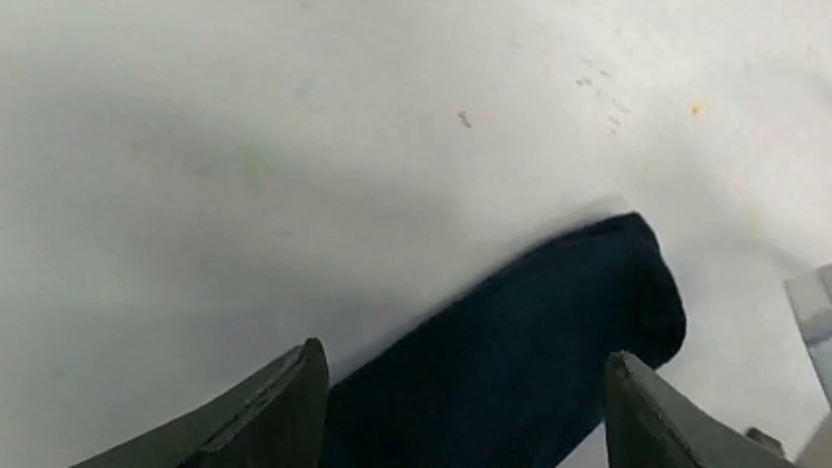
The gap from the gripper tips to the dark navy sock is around 9 cm.
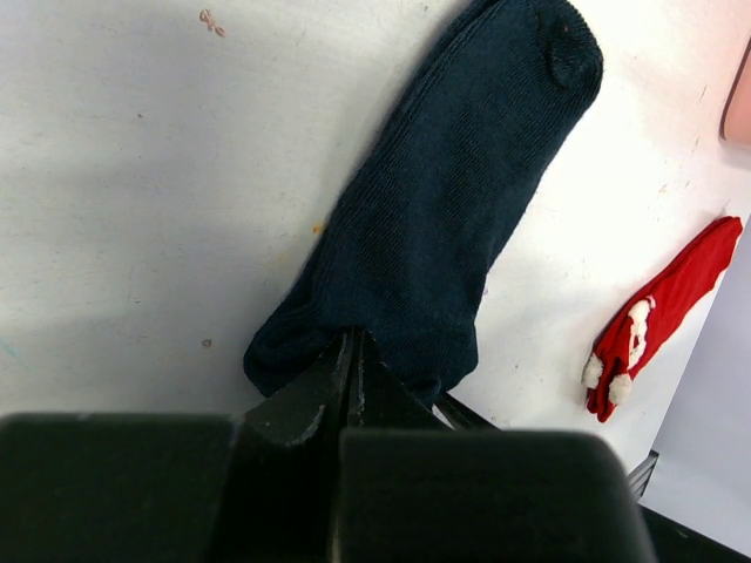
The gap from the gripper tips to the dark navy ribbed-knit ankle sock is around 4 cm.
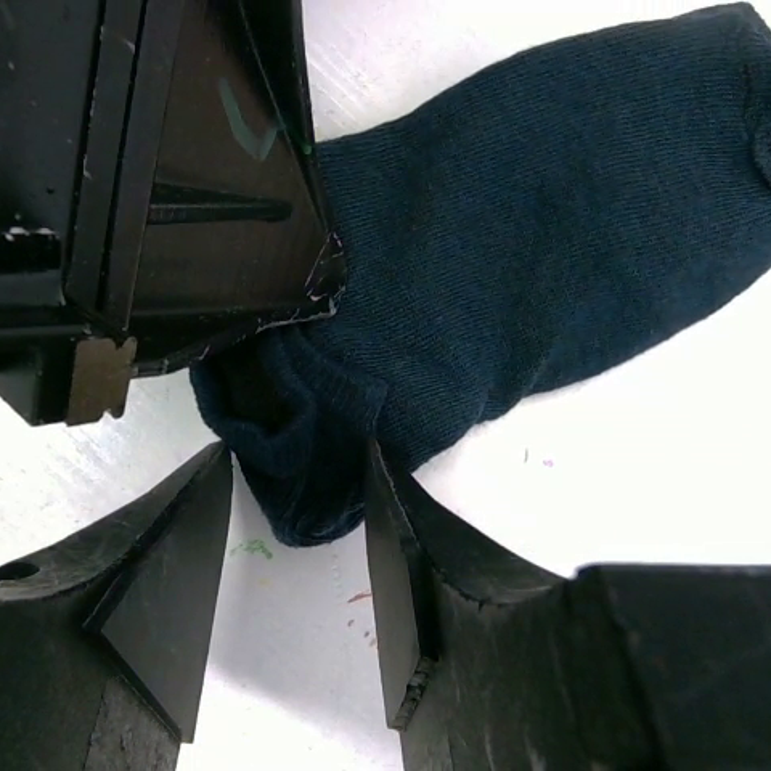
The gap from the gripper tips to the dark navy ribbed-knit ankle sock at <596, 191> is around 10 cm.
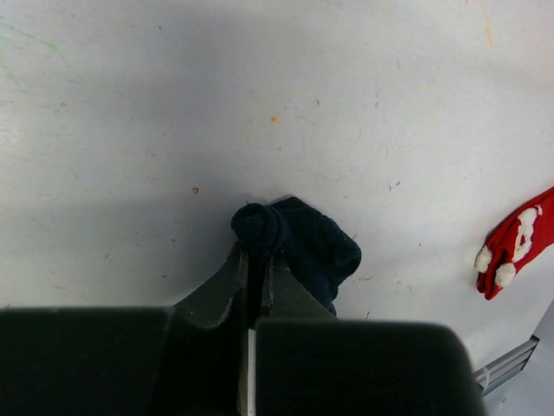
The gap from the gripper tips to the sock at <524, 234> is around 28 cm.
